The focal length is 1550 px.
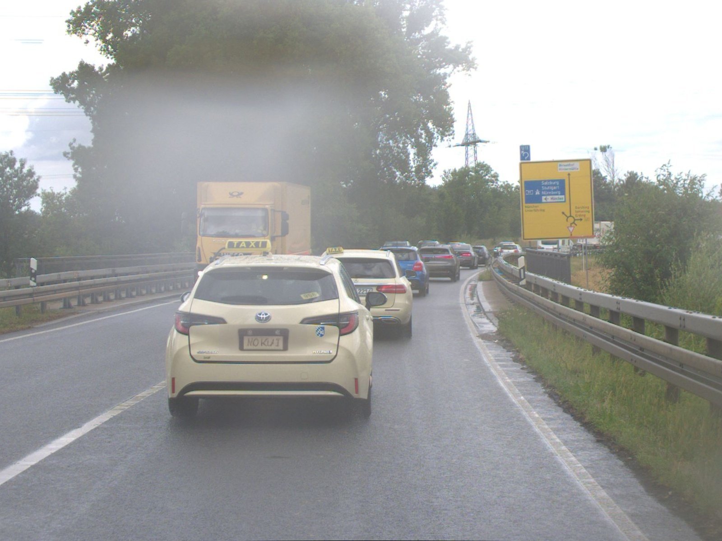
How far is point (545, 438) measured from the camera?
40.1ft

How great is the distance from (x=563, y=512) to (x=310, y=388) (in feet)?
12.8

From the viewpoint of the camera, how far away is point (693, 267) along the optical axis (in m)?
27.5

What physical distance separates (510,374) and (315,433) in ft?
20.8

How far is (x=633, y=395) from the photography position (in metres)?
14.6

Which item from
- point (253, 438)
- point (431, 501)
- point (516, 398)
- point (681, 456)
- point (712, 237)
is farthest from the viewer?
point (712, 237)

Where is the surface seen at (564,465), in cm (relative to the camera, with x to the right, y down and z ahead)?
(142, 135, 1078)

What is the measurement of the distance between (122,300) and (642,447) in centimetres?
2890

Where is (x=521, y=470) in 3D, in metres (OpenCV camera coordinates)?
(1.11, 1.37, 10.66)

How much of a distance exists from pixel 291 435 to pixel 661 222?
16.0m

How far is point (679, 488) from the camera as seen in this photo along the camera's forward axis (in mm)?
9279

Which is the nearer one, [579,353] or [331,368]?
[331,368]

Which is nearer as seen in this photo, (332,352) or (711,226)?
(332,352)

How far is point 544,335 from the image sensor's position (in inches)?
938

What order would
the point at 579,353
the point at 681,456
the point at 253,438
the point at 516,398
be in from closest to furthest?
the point at 681,456 → the point at 253,438 → the point at 516,398 → the point at 579,353

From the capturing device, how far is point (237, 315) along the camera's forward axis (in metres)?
12.4

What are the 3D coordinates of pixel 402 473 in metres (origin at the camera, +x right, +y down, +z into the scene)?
(0.28, 1.34, 10.28)

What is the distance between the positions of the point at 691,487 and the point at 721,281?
15.9 m

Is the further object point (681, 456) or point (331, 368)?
point (331, 368)

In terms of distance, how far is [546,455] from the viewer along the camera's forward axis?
11.2 metres

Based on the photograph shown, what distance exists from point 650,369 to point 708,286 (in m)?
11.3

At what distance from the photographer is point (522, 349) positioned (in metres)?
22.8

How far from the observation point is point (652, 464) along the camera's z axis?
10328 millimetres
